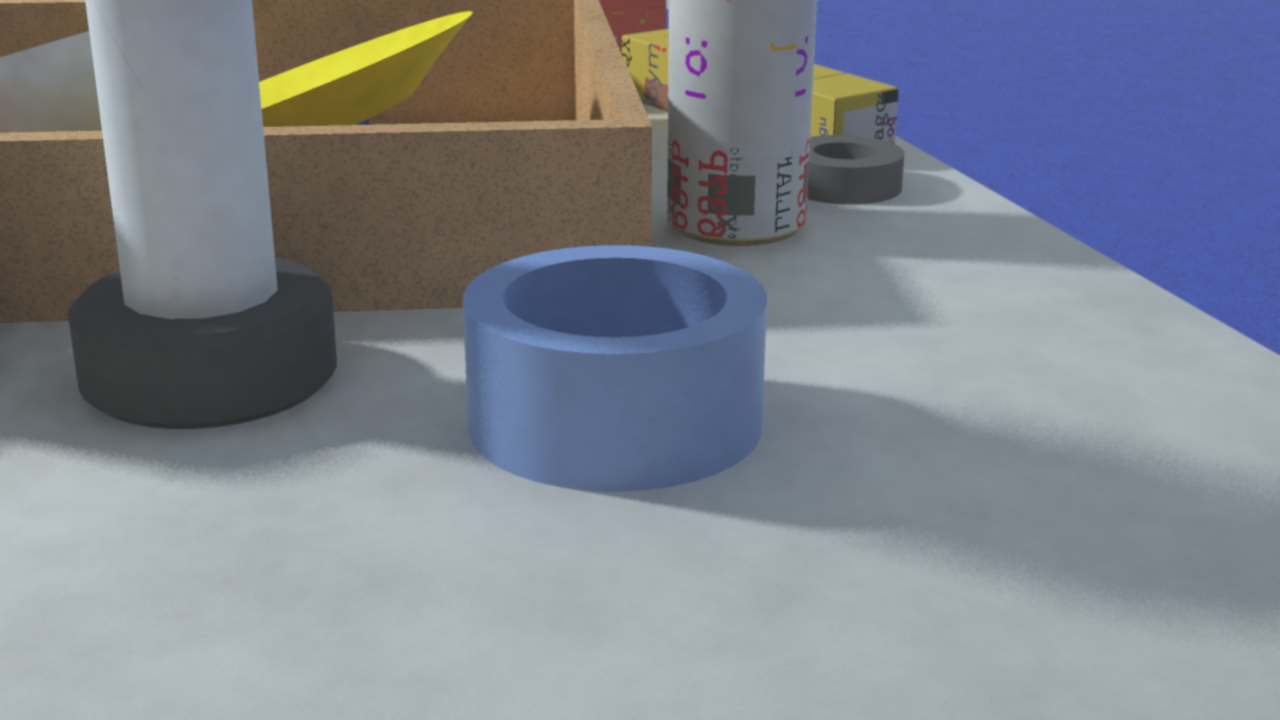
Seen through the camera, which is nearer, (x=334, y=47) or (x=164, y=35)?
(x=164, y=35)

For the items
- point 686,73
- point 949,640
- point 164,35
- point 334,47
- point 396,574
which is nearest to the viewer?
point 949,640

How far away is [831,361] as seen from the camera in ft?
2.03

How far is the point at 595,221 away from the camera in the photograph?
2.168ft

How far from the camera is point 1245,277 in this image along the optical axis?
122.18 inches

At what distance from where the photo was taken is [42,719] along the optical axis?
406 mm

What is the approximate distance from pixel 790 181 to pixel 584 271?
0.599 feet

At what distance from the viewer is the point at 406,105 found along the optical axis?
0.92 meters

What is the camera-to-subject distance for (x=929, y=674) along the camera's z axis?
426mm

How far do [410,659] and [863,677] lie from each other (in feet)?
0.39

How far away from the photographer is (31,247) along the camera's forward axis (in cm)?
64.1

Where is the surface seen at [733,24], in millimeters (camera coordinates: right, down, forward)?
(40, -145, 700)

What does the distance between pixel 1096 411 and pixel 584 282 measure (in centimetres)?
18.9

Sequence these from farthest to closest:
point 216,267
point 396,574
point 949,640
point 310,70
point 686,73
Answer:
1. point 310,70
2. point 686,73
3. point 216,267
4. point 396,574
5. point 949,640

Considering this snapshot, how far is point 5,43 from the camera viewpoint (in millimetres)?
888

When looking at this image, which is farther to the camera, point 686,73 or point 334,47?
point 334,47

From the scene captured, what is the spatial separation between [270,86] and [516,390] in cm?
38.7

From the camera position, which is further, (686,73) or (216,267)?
(686,73)

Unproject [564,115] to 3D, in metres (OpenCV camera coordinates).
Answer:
(-0.044, -0.141, 0.936)

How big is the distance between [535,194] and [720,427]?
17.0 cm

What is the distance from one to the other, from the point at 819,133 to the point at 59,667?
0.54 meters

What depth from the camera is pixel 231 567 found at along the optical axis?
476 mm

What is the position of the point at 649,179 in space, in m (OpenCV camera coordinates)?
(0.004, -0.073, 0.656)
